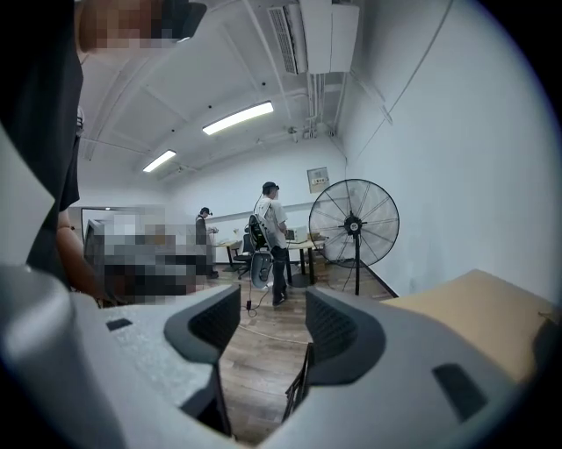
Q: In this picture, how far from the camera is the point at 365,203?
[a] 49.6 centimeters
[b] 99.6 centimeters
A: b
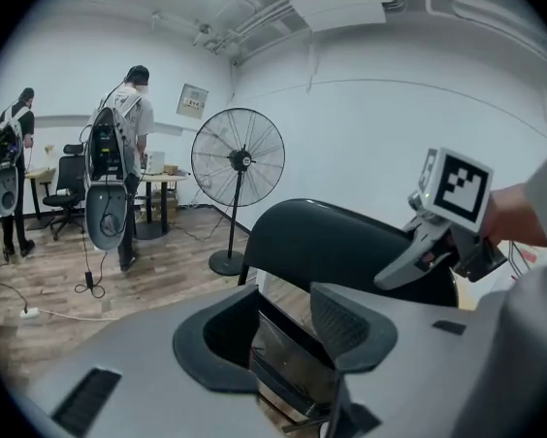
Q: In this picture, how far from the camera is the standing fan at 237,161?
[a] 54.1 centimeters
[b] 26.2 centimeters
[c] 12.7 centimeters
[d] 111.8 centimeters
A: d
